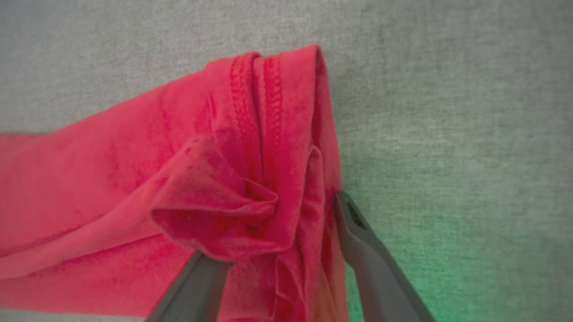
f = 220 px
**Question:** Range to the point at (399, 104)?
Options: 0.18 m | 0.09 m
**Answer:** 0.09 m

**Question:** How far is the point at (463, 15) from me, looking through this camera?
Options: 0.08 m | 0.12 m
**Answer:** 0.08 m

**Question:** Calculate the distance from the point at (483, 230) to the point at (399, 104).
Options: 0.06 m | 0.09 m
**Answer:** 0.06 m

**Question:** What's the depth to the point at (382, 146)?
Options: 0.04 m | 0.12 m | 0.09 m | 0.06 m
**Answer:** 0.09 m

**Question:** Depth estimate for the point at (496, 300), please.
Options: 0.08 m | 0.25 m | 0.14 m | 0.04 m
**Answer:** 0.08 m

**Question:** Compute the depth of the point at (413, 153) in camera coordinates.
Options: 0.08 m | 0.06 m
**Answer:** 0.08 m

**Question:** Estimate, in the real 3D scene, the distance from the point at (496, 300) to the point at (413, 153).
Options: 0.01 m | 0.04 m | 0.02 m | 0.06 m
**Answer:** 0.06 m

